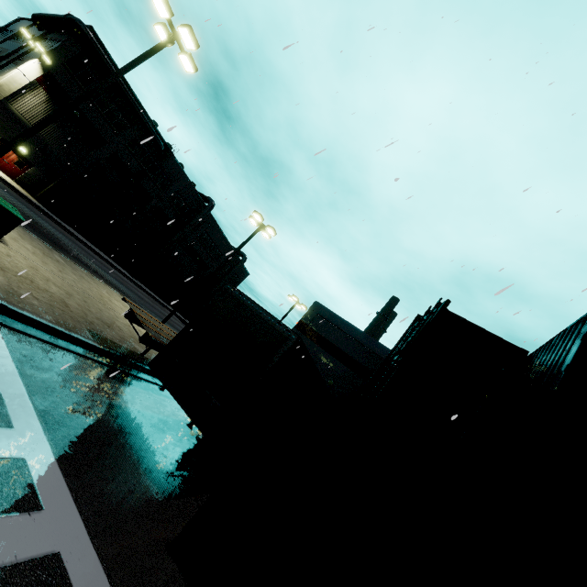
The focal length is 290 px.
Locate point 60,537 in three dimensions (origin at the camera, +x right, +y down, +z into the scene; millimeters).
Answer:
(-2759, 2900, 3482)

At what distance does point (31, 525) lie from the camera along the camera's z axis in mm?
3352

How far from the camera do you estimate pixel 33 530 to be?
10.9ft

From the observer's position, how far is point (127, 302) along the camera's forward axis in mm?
9617

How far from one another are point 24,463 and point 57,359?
12.1 feet

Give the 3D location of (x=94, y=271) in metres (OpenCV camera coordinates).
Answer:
(-14.59, -1.58, 21.47)

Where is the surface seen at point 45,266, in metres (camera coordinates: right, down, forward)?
(-9.88, -1.08, 11.69)

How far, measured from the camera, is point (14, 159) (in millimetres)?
27516

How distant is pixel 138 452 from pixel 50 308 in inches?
206

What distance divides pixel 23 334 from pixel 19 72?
104ft

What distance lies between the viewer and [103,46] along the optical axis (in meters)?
28.1

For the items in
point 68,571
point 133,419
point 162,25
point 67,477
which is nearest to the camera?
point 68,571

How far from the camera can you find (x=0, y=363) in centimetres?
526

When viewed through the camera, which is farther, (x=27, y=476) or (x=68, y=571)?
(x=27, y=476)

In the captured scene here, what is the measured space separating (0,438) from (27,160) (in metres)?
35.7

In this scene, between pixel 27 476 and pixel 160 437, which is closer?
pixel 27 476

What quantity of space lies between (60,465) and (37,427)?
78 cm

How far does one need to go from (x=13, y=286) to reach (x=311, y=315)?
22.6m

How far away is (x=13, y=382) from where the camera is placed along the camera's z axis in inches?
201

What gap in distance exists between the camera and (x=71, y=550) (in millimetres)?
3455

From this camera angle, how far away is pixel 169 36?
1130 centimetres

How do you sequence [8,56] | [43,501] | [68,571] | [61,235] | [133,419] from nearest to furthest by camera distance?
[68,571], [43,501], [133,419], [61,235], [8,56]

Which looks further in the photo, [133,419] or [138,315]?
[138,315]
